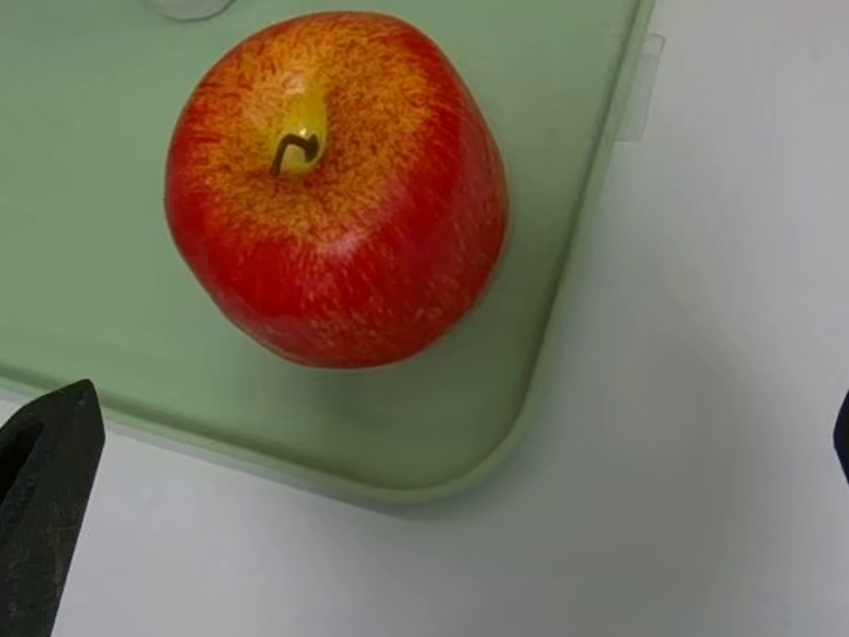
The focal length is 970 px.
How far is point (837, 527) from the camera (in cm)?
22.3
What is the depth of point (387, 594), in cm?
25.5
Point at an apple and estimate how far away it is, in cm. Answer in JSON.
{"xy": [332, 170], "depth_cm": 20.0}
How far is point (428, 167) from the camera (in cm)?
19.7
